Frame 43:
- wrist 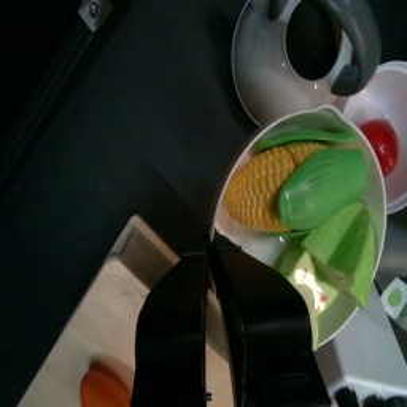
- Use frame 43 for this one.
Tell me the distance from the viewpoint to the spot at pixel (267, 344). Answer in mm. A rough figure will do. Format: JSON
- {"estimate_mm": 71}
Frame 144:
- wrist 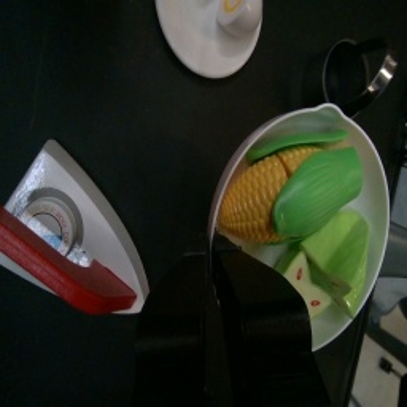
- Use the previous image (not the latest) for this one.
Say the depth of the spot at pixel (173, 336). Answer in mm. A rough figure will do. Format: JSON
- {"estimate_mm": 70}
